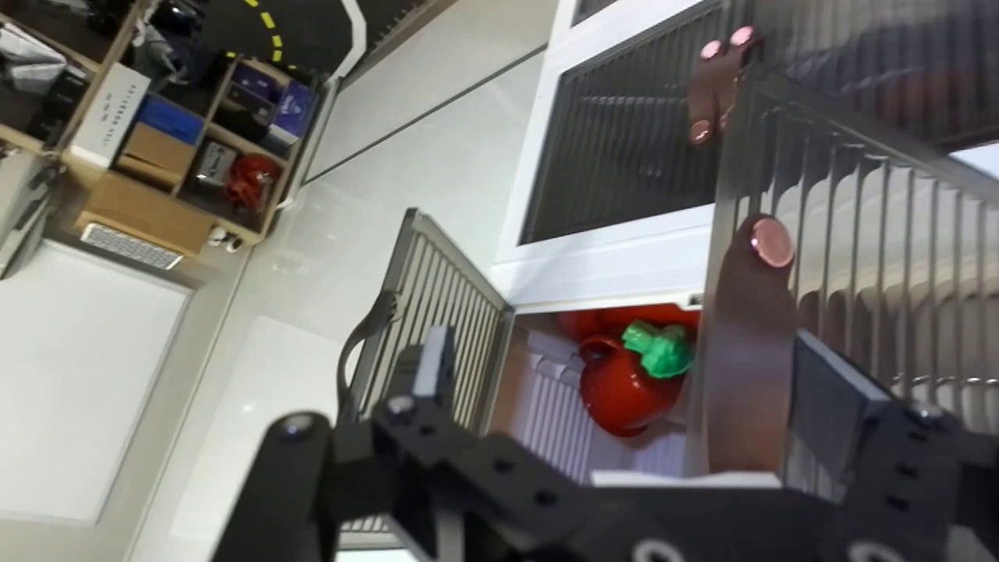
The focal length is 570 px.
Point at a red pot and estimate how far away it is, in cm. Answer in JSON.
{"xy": [629, 399], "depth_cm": 58.0}
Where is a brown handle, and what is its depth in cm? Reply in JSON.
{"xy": [598, 342], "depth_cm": 59.1}
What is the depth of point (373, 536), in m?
0.360
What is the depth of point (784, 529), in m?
0.087
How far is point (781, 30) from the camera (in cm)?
38.8
